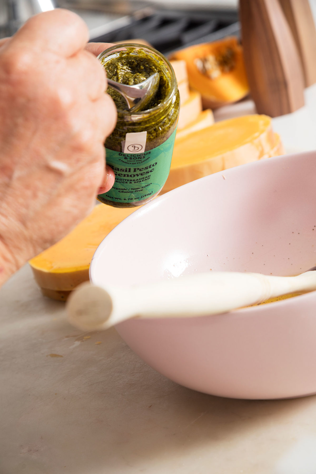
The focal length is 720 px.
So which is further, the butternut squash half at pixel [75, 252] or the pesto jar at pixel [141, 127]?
butternut squash half
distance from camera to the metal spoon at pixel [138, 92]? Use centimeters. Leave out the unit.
47.3
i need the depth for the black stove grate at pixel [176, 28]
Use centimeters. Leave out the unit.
119.0
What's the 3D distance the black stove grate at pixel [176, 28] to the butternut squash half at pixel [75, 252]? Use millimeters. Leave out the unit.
671
